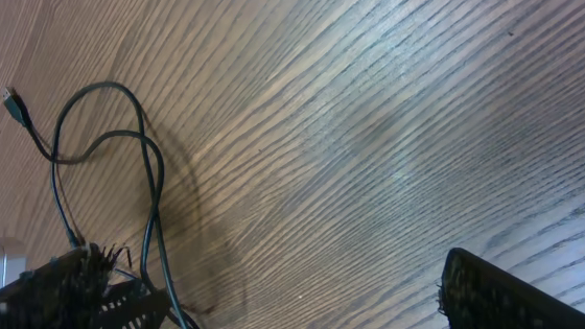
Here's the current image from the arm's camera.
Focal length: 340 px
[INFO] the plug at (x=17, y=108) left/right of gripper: Left
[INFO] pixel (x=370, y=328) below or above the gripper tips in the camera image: Below
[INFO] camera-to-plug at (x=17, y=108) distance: 14.9 inches
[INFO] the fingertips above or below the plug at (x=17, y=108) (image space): Below
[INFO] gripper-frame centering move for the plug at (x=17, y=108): 11.7 inches to the left, 2.1 inches down
